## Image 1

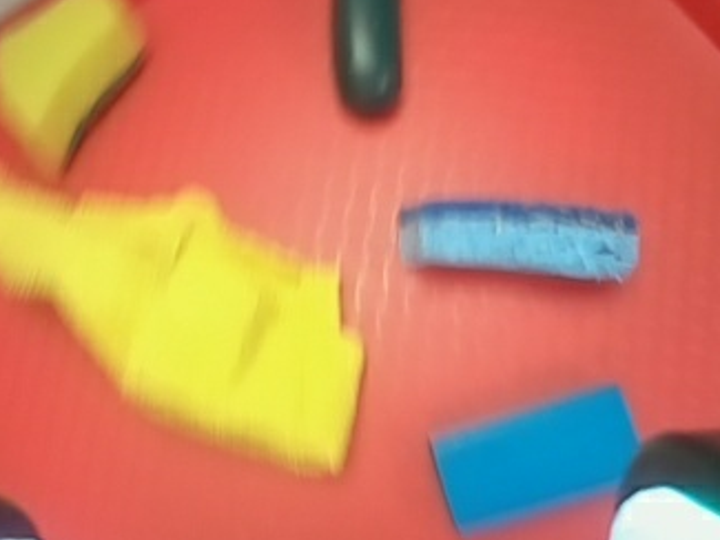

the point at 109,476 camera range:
25 centimetres
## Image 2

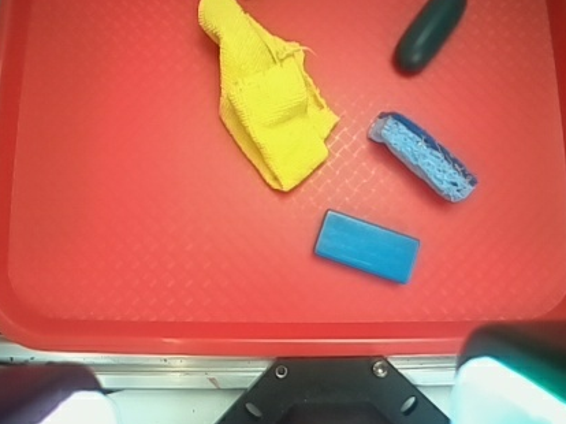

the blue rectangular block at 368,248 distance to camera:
28 centimetres
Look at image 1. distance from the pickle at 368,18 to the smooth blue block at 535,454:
16 centimetres
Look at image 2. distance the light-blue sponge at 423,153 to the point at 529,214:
9 centimetres
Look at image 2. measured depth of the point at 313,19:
31 centimetres
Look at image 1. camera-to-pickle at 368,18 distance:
26 centimetres
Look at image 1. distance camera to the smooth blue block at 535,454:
23 centimetres
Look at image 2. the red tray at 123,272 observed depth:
29 centimetres
